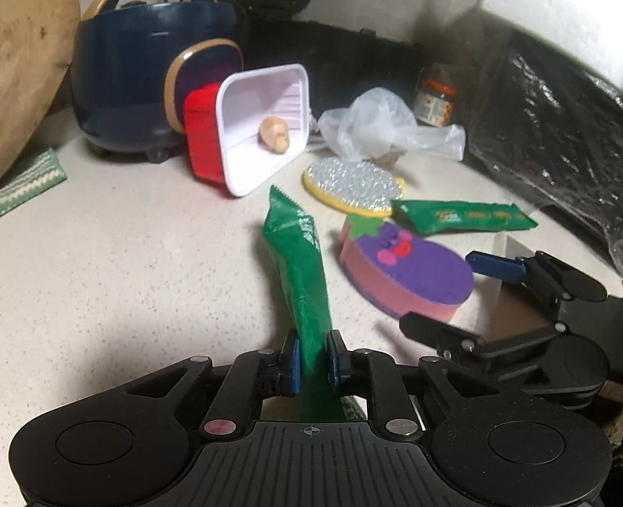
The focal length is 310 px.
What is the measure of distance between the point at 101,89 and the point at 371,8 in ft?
1.896

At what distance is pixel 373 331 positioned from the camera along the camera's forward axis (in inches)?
7.92

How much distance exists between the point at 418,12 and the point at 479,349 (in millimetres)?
656

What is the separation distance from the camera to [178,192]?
280 millimetres

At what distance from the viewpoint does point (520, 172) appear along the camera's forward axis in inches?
16.39

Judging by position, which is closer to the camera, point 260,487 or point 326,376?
point 260,487

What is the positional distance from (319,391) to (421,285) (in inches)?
4.36

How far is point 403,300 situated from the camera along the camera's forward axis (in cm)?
19.7

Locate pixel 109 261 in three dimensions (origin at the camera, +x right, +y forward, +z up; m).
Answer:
(-0.157, 0.202, -0.005)

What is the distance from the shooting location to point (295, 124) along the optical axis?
0.375m

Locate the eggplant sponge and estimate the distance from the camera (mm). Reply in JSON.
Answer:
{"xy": [408, 275], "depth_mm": 202}

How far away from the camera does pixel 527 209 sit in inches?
16.59

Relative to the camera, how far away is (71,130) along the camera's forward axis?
343 mm

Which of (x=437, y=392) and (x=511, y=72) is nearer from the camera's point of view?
(x=437, y=392)

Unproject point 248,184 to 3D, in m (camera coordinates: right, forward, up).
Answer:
(-0.063, 0.301, 0.070)

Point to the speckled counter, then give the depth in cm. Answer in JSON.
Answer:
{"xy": [124, 259], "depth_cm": 20.7}

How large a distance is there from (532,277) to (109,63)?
16.33 inches

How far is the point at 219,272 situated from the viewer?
216mm

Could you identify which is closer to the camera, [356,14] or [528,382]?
[528,382]

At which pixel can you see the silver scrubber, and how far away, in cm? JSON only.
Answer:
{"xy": [354, 186], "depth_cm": 31.4}
